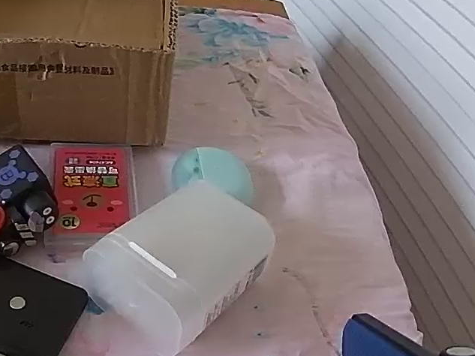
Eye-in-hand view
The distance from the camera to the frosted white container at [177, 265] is 261 mm.
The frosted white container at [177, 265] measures 86 mm across.
